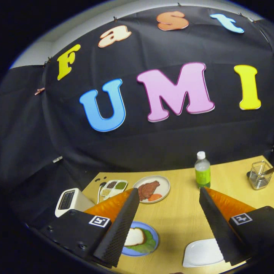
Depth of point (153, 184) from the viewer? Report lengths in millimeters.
about 569 millimeters
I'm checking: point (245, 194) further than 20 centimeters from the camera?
yes
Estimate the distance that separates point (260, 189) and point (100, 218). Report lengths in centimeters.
about 57.6 centimeters
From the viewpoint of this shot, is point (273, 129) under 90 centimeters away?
yes
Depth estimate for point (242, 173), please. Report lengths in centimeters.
about 41.1 centimeters
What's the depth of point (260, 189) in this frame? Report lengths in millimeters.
about 271 millimeters
